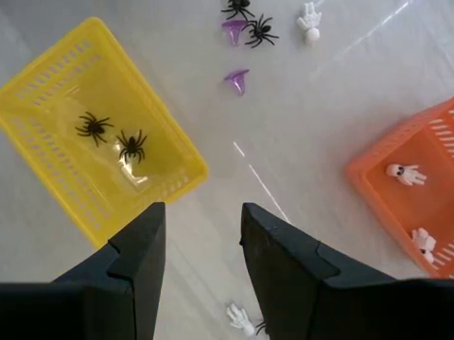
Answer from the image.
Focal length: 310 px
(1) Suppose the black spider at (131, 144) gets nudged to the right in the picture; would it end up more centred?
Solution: Yes.
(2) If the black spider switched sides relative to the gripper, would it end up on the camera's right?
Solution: Yes.
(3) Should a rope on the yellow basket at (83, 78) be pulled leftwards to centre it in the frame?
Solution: No.
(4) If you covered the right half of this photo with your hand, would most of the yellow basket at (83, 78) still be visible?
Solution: Yes.
